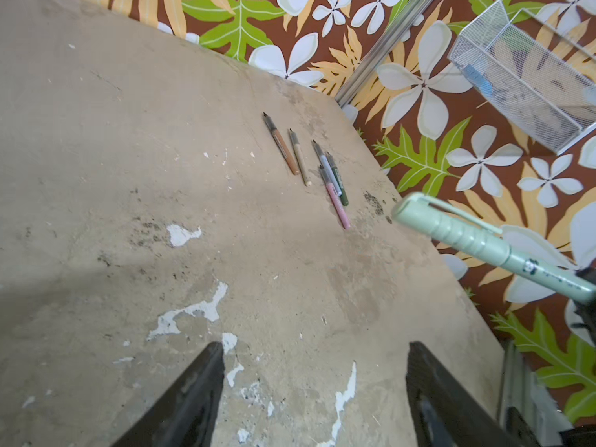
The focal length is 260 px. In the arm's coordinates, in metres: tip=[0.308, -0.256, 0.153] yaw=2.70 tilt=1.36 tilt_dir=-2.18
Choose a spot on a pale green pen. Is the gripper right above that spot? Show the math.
Pale green pen: pixel (478, 241)
Spot straight below the gripper: (180, 434)
Error right in the picture ≈ 0.060 m
Error up in the picture ≈ 0.046 m
Picture right, in the arm's axes = (cos(yaw), sin(yaw)) = (cos(2.70), sin(2.70)) = (-0.904, 0.427)
Picture up, in the arm's axes = (-sin(yaw), cos(yaw)) = (-0.427, -0.904)
Move = error right * picture right + error up * picture up = 0.060 * (-0.904, 0.427) + 0.046 * (-0.427, -0.904) = (-0.074, -0.016) m
Goal = tip + move = (0.308, -0.256) + (-0.074, -0.016) = (0.234, -0.272) m
Length of the move = sqrt((-0.074)^2 + (-0.016)^2) = 0.076 m
Lined up (within 0.02 m)? 0.076 >= 0.02, so no
